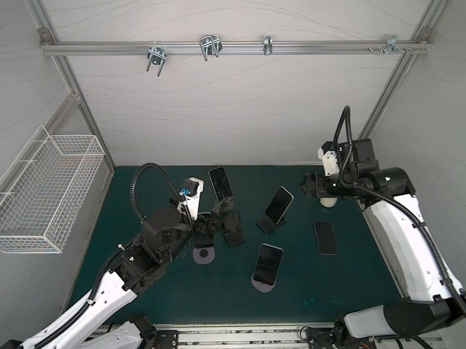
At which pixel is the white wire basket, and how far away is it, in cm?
(34, 205), 69.6 cm
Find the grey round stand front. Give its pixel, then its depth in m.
(265, 288), 0.854 m
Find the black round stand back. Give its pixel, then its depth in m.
(225, 207), 1.092 m
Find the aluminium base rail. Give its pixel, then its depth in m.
(282, 343), 0.769 m
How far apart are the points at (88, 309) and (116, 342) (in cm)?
20.6
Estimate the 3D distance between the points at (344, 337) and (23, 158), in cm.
101.9
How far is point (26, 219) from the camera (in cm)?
66.4
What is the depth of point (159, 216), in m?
0.477
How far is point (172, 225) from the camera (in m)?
0.464
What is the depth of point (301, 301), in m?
0.831
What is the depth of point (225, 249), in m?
0.960
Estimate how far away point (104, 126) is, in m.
1.080
